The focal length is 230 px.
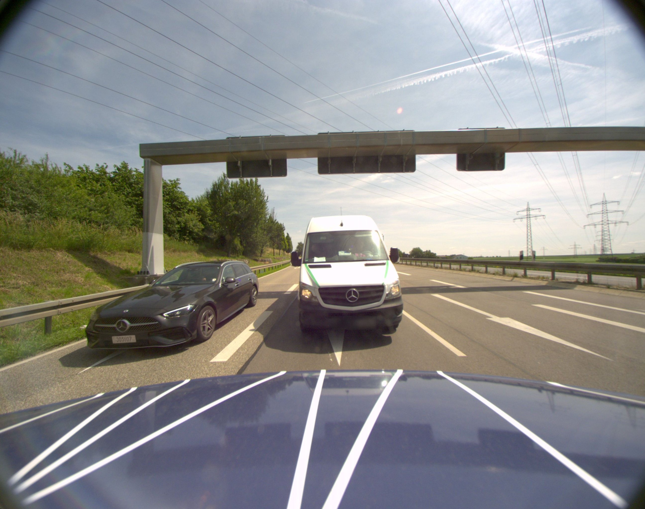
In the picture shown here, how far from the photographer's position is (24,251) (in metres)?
7.76

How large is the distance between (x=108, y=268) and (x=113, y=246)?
218 centimetres

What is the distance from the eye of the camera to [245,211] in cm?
2125

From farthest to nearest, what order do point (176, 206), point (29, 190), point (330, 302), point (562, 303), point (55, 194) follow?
1. point (176, 206)
2. point (55, 194)
3. point (29, 190)
4. point (562, 303)
5. point (330, 302)

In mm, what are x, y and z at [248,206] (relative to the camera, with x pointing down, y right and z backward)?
(-4515, -6705, -20290)

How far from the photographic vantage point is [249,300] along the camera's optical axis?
24.9 ft

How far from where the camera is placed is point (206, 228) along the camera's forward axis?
2146cm

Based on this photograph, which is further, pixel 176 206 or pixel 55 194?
pixel 176 206

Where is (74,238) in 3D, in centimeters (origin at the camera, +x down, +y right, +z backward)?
(-79, -1076, -976)

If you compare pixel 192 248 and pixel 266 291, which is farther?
pixel 192 248

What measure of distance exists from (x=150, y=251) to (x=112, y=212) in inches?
199

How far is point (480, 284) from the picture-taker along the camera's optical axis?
10836 millimetres

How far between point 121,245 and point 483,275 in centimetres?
1964

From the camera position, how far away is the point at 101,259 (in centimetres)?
1021

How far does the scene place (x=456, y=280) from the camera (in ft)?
41.7

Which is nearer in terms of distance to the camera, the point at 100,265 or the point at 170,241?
the point at 100,265

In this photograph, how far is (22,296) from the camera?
616 cm

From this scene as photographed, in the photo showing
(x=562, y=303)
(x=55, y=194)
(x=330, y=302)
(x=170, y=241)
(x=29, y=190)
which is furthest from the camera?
(x=170, y=241)

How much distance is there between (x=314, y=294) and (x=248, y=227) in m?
21.0

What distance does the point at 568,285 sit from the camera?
9.04 m

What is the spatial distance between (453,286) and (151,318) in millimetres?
11200

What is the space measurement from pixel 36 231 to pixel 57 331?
215 inches

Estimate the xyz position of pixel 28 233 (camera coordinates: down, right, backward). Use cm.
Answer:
(-85, -1045, -802)
